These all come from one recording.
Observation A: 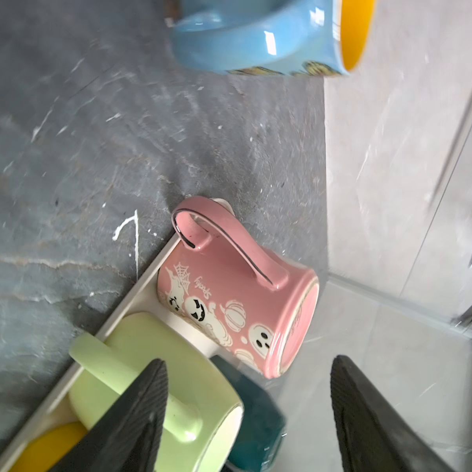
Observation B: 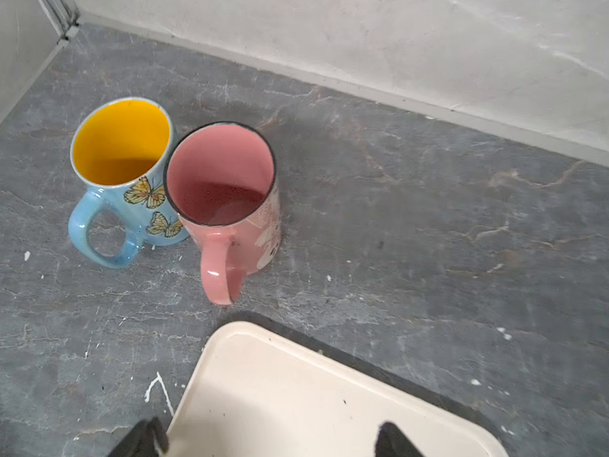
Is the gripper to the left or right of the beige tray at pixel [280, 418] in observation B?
left

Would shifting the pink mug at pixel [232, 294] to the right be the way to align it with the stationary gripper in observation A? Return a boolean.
true

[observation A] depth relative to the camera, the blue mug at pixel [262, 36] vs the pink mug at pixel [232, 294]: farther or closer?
closer

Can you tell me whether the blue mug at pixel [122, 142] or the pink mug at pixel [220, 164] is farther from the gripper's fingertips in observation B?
the blue mug

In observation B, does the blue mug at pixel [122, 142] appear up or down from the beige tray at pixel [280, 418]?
up

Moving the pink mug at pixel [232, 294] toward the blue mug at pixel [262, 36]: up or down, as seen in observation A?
up

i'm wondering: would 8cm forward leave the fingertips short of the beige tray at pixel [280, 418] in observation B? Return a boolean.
true

